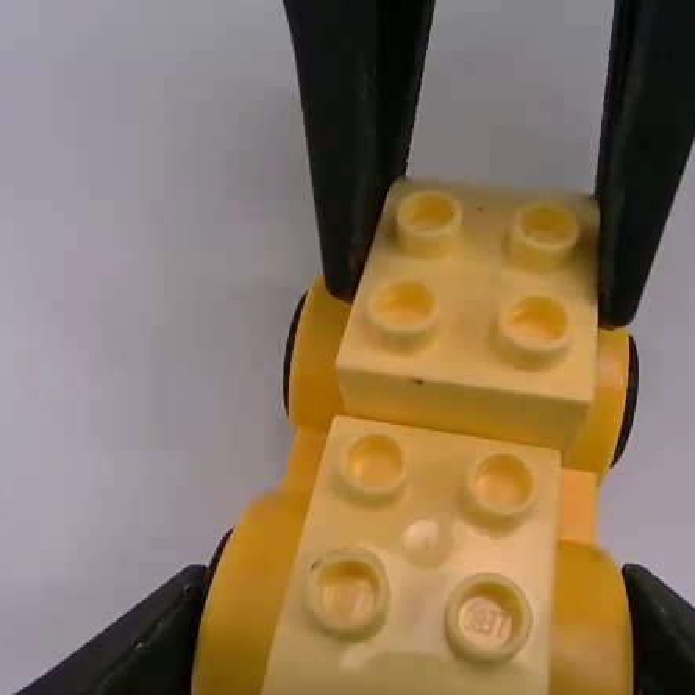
distance left right from fingers to the wheeled orange chassis at (256, 641), in centimetres? Roughly is fine.
=> 2 centimetres to the left
